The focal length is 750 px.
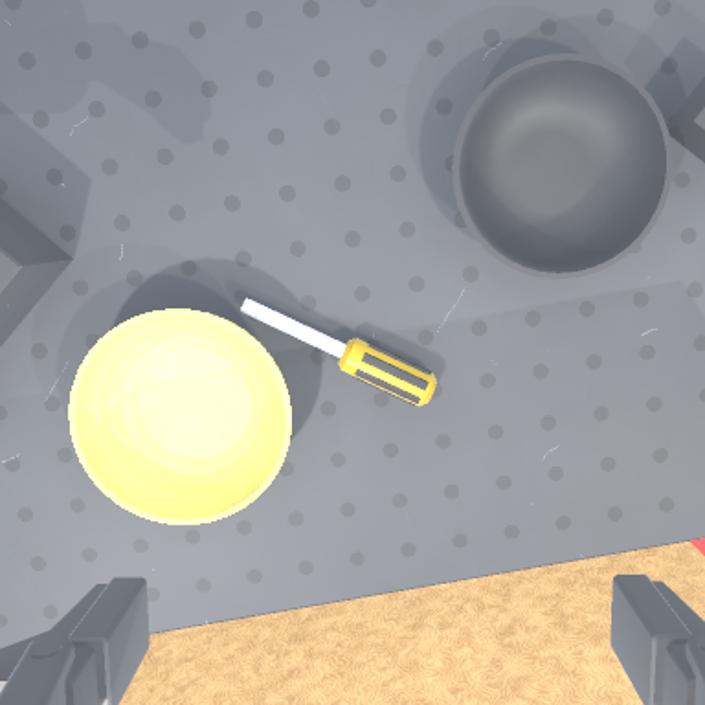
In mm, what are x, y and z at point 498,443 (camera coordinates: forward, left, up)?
(415, -81, -50)

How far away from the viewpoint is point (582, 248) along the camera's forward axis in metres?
0.382

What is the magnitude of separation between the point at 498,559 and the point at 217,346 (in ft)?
0.646

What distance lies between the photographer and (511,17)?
1.233 ft

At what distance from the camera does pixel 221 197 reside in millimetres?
394

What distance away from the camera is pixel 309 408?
0.413 m

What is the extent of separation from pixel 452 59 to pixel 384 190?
74mm

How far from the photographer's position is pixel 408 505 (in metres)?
0.422

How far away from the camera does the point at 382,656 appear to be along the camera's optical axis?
0.894 meters

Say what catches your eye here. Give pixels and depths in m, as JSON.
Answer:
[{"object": "screwdriver", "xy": [358, 358], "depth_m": 0.388}, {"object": "bowl", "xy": [180, 417], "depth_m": 0.411}]

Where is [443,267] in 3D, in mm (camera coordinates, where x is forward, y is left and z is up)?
(399, -48, 46)

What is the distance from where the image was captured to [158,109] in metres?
0.387

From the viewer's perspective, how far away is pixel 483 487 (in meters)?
0.419
